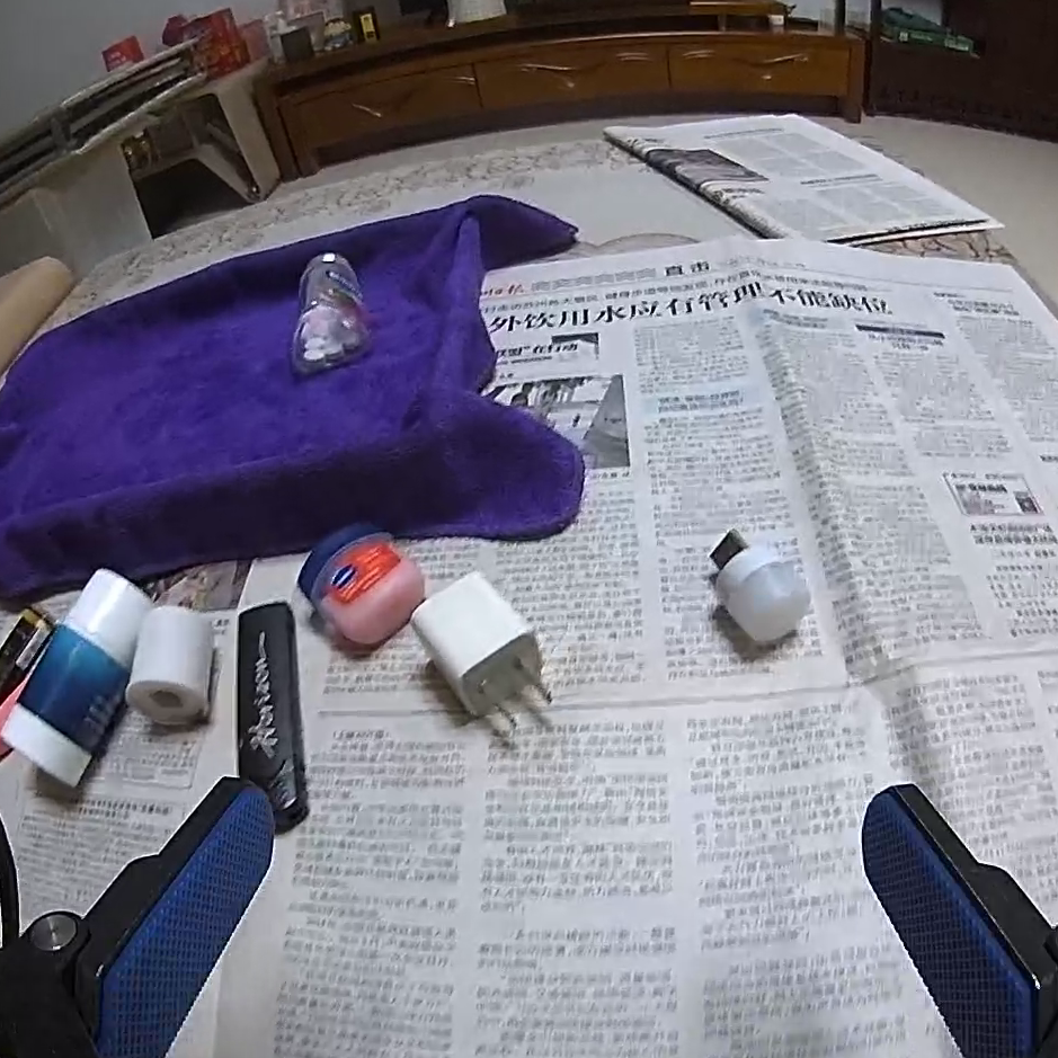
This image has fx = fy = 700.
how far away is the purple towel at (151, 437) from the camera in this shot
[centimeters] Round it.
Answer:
31 centimeters
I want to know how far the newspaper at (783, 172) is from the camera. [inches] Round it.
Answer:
17 inches
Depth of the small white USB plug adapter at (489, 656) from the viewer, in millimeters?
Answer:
190 millimeters
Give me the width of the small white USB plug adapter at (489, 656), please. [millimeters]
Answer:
27 millimeters
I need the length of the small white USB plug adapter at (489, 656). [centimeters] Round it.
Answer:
4 centimeters
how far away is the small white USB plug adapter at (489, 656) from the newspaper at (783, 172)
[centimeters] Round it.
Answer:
44 centimeters
